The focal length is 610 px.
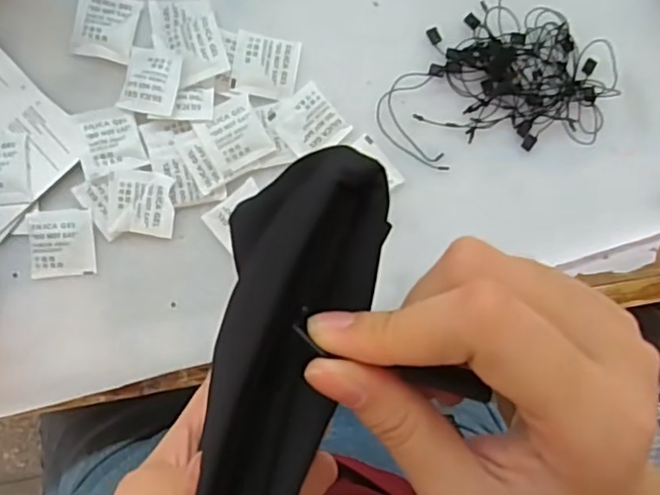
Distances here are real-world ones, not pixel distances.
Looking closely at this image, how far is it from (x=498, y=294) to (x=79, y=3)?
36.4 centimetres

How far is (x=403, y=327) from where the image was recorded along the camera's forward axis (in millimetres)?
141

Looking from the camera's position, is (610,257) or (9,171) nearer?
(9,171)

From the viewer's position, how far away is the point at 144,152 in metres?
0.382

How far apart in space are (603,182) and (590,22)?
0.347 feet

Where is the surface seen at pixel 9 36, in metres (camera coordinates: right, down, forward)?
(-0.204, -0.133, 0.386)

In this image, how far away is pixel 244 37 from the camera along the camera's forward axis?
392mm

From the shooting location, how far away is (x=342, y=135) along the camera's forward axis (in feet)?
1.306

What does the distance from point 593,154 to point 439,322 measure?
321mm

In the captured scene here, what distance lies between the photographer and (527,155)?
40.6cm

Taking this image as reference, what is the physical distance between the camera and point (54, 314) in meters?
0.378

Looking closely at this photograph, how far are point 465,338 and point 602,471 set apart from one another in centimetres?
4.5

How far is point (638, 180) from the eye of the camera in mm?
412

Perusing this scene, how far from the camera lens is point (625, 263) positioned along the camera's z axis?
413 millimetres

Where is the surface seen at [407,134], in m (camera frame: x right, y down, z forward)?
(0.051, -0.074, 0.402)

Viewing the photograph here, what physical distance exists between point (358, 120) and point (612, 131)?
0.558ft

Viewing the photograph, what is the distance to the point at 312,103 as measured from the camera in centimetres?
39.2

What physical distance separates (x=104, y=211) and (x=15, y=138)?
0.071m

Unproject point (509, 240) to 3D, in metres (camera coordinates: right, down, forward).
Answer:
(0.119, -0.004, 0.406)
